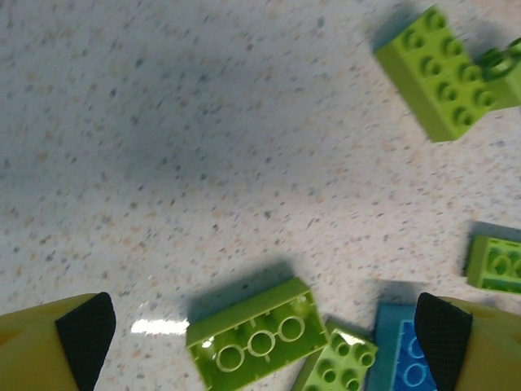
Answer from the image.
> If the lime green lego at (494,261) drifted to the left in the image, would it gain clearance from the long lime green brick at (239,345)?
Options: no | yes
no
> To bring the lime green lego at (494,261) horizontally closer to the long lime green brick at (239,345), is moving it rightward in the image the wrong way?
Options: no | yes
yes
